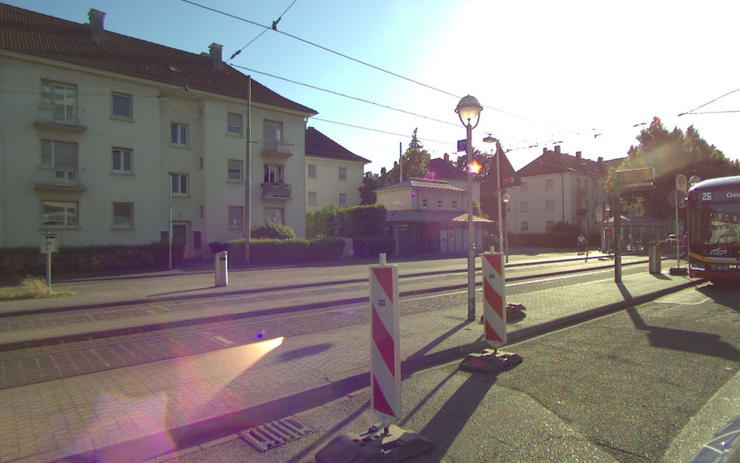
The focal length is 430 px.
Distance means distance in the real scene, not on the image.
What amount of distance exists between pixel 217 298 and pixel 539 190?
6033cm

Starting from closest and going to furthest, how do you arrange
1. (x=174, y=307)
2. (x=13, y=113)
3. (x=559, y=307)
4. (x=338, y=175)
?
(x=559, y=307)
(x=174, y=307)
(x=13, y=113)
(x=338, y=175)

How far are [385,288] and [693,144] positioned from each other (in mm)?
51270

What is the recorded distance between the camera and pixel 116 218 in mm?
23517

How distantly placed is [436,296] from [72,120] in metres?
21.5

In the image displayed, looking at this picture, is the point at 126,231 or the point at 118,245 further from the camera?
the point at 126,231

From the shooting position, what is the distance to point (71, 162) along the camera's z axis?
22162mm

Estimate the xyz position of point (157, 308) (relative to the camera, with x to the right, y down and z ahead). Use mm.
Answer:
(-4865, 1693, 9954)

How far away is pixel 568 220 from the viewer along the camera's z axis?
6012 cm

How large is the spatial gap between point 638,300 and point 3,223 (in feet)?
83.6

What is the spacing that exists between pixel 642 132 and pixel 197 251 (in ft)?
170

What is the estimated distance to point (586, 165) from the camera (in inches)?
2622

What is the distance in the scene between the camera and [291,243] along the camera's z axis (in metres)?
25.2

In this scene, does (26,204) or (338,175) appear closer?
(26,204)

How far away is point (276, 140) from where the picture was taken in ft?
97.6

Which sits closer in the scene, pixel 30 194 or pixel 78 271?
pixel 78 271

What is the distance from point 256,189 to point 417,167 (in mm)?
37205

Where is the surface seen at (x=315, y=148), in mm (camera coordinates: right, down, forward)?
(-6228, -9064, 49239)

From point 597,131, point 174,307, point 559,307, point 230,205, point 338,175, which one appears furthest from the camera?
point 338,175

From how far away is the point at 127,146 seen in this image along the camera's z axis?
2371cm

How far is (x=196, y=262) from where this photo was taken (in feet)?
78.0

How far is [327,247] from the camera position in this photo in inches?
1062

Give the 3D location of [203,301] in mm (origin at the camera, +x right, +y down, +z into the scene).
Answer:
(-4202, 1703, 10944)
